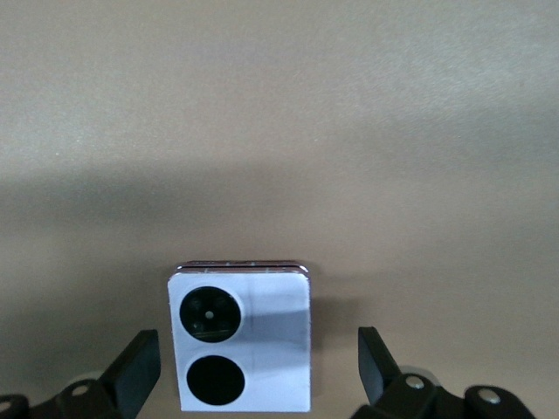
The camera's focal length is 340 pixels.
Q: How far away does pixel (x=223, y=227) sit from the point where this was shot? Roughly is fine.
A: about 18 centimeters
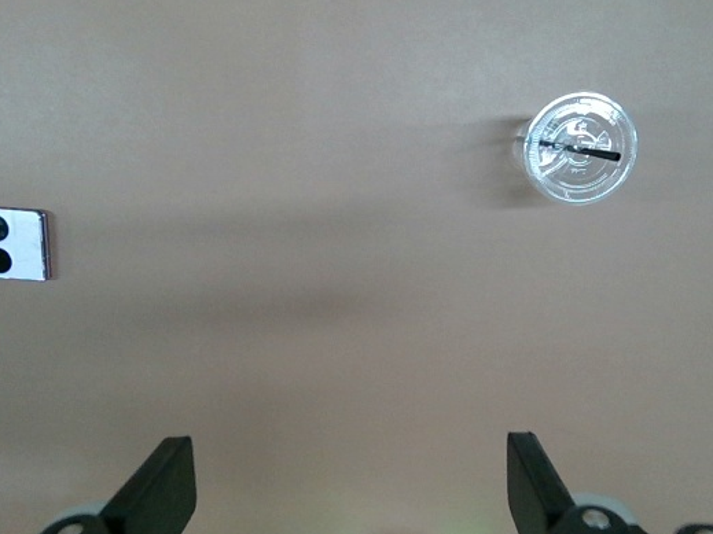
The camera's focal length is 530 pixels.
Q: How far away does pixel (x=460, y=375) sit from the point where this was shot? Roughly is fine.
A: about 66 centimeters
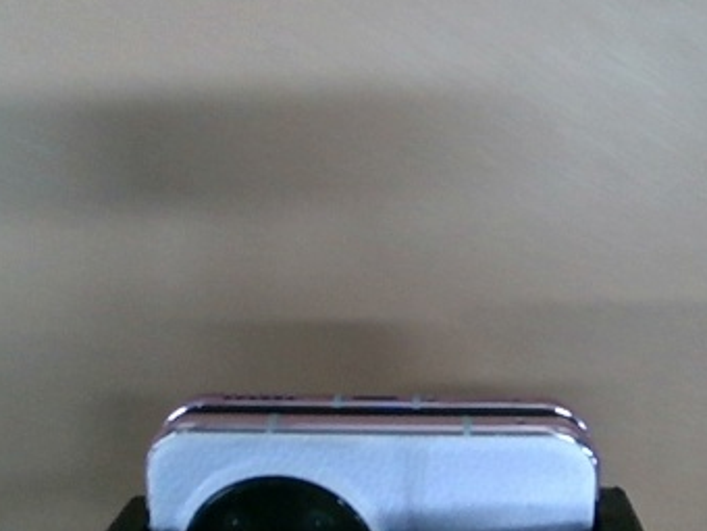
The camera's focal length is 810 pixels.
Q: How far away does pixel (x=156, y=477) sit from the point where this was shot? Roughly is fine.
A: about 13 centimeters
